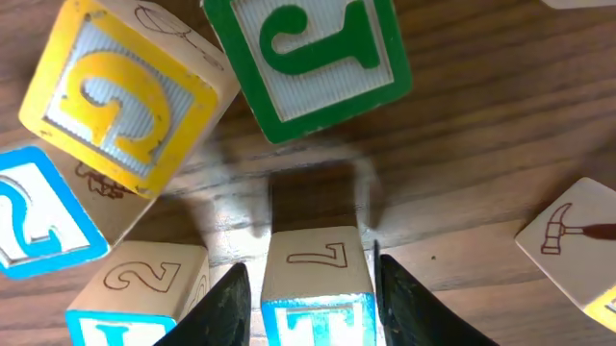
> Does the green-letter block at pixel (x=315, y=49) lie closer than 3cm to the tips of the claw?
No
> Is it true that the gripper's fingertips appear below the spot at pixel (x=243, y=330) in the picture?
No
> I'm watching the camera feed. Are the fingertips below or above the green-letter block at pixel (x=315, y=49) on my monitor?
Below
